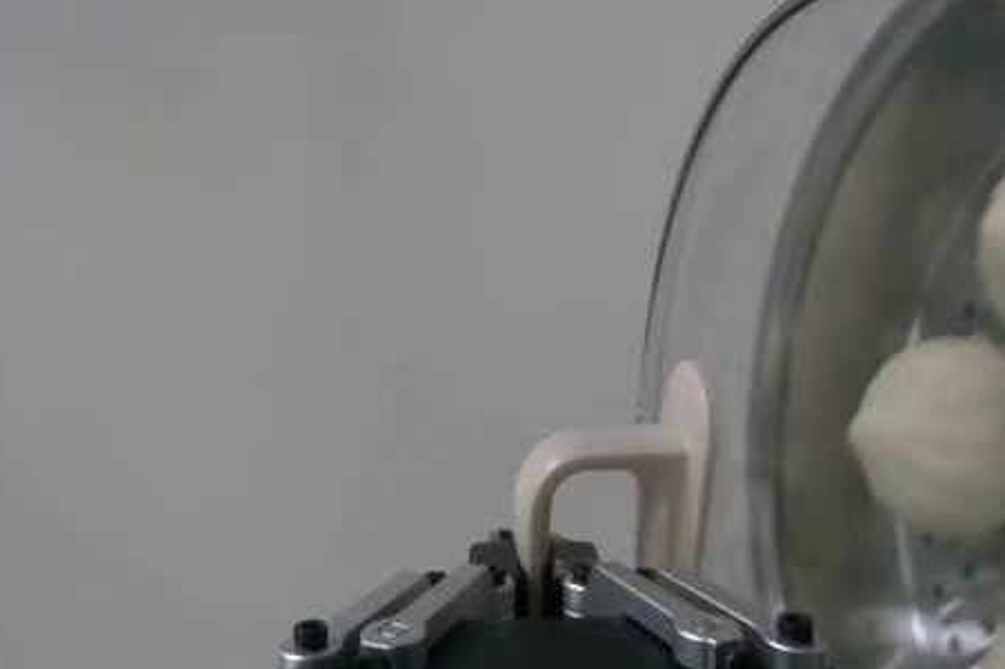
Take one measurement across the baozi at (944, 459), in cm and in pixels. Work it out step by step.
Physical size ~ 7.6 cm
Opposite edges: (944, 338), (944, 534)
Size in pixels = 534 - 338 = 196 px
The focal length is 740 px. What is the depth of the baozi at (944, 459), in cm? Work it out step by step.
Depth = focal length * physical size / size in pixels = 740 * 7.6 / 196 = 28.7 cm
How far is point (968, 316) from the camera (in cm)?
29.9
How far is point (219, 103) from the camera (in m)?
0.540
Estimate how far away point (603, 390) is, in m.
0.549
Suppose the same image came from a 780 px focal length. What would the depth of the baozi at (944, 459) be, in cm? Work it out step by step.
Depth = focal length * physical size / size in pixels = 780 * 7.6 / 196 = 30.2 cm
